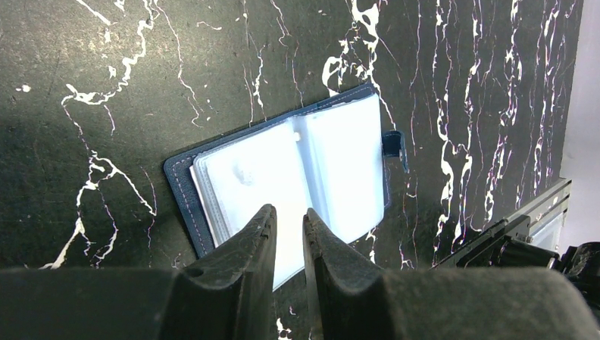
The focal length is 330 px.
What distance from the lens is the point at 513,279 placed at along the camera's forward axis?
33mm

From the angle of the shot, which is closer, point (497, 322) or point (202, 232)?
point (497, 322)

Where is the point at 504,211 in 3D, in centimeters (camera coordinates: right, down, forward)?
(28.0, 5.7, 44.9)

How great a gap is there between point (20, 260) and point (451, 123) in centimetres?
33.9

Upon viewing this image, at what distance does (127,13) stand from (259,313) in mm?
137

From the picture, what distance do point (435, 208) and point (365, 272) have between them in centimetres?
28.3

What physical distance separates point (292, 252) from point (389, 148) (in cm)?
11.0

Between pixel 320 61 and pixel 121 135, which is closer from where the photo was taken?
pixel 121 135

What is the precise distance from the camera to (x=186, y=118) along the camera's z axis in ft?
0.541

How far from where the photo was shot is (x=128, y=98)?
0.483ft

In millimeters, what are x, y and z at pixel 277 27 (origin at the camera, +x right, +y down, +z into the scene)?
(-13, -82, 189)

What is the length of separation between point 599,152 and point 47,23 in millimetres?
750

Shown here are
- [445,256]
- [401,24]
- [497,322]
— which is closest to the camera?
[497,322]

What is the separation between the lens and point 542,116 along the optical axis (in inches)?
18.91

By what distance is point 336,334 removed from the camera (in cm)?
5.7

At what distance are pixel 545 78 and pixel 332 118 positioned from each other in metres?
0.428

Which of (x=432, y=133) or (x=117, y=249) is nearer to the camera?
(x=117, y=249)

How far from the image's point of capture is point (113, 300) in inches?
1.22

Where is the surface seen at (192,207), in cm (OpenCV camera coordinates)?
(-5.6, 1.9, 16.8)

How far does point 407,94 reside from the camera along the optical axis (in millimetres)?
275

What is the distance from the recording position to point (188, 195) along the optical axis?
0.544 feet

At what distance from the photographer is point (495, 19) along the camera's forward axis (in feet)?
1.140

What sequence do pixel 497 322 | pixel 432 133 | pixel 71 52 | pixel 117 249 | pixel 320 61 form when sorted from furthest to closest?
pixel 432 133 > pixel 320 61 > pixel 117 249 > pixel 71 52 > pixel 497 322
